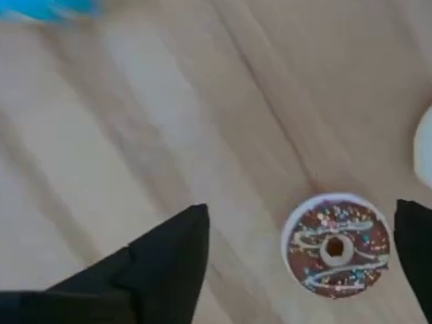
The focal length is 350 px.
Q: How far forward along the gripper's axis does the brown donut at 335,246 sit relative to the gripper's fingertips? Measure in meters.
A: 0.039 meters
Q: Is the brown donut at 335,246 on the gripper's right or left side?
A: right
